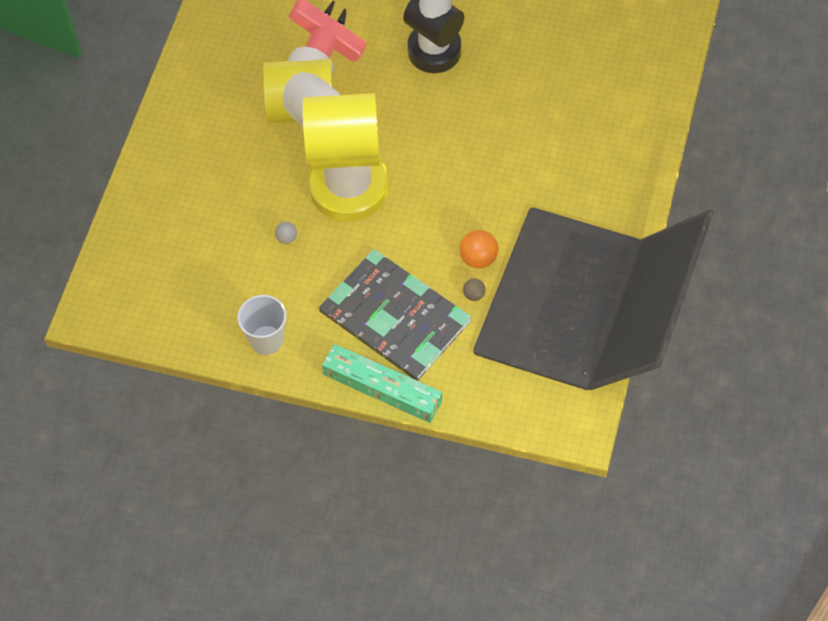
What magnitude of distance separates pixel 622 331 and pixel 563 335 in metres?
0.107

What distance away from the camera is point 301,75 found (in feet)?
10.669

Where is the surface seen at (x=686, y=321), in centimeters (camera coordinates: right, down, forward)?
(59.6, 2.4, 406.9)

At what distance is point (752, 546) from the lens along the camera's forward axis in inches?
150.17

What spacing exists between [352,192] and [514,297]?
348 millimetres

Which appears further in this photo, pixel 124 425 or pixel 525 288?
pixel 124 425

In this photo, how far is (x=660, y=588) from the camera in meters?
3.775

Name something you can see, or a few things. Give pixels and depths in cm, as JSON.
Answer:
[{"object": "book", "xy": [395, 314], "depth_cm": 322.7}, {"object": "cup", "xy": [263, 323], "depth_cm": 323.1}]

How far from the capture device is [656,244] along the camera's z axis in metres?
3.230

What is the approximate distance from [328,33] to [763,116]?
4.463ft

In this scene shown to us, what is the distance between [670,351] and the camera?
13.236 ft

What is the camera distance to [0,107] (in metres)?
4.385

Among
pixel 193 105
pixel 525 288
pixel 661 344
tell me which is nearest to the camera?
pixel 661 344

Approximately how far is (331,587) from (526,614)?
40.1 cm

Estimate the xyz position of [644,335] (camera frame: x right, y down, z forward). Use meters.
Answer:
(0.382, 0.042, 3.086)

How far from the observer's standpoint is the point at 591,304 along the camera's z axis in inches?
127.31

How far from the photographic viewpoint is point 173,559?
12.563ft

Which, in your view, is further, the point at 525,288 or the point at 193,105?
the point at 193,105
